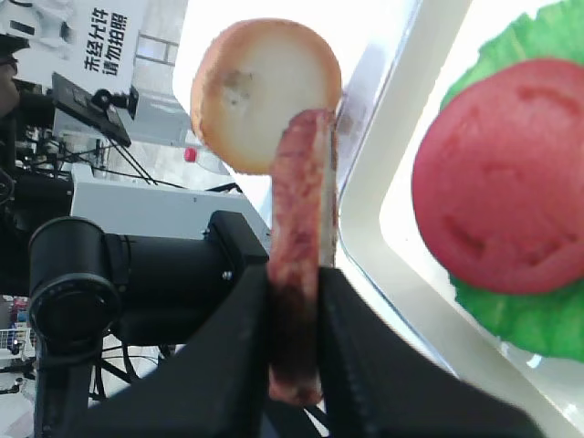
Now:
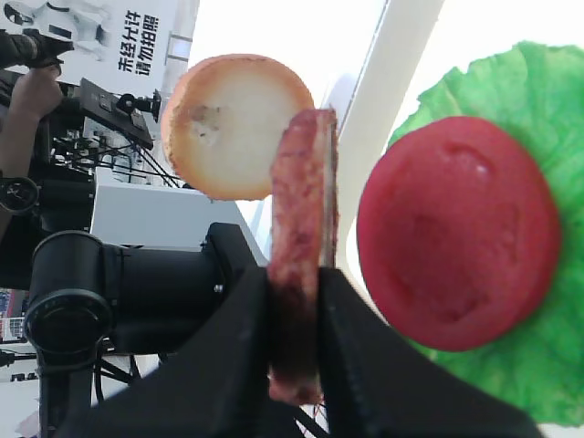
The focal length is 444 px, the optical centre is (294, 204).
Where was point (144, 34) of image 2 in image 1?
[112, 32]
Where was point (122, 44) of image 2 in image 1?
[89, 42]
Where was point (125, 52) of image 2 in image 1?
[92, 51]
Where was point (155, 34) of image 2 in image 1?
[123, 33]
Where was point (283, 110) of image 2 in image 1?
[311, 81]
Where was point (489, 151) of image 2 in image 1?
[571, 91]
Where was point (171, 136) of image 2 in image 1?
[202, 102]
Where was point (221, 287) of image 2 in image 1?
[229, 274]
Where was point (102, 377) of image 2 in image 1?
[104, 372]
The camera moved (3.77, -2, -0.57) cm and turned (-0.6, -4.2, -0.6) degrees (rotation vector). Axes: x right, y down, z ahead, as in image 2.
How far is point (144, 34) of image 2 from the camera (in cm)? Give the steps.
Match in image 1: (112, 32)
Lens distortion: small
Corrected for the turn = (112, 32) rotated by (0.6, 4.2, 0.6) degrees = (150, 30)
Disparity in x = 150 - 144 = 6 px, too small to triangulate
Depth by eye: about 272.6 cm
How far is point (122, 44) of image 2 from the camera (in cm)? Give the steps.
Match in image 1: (89, 42)
Lens distortion: small
Corrected for the turn = (89, 42) rotated by (0.6, 4.2, 0.6) degrees = (128, 40)
Disparity in x = 128 - 122 = 6 px, too small to triangulate
Depth by eye: about 269.6 cm
